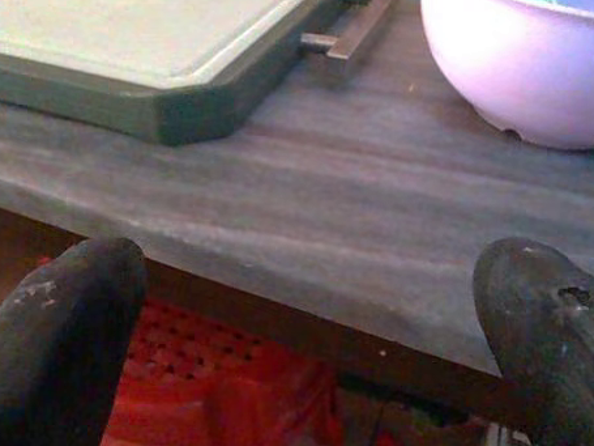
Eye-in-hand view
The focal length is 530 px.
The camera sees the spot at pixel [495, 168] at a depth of 22 centimetres.
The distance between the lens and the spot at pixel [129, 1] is 29 centimetres.
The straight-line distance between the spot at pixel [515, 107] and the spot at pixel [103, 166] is 16 centimetres.
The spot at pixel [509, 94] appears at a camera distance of 21 centimetres.
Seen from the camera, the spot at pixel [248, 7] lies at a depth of 29 centimetres.
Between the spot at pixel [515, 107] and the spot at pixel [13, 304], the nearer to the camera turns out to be the spot at pixel [13, 304].
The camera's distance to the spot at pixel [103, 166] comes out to 20 centimetres.
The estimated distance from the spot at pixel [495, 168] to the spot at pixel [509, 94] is 3 centimetres.
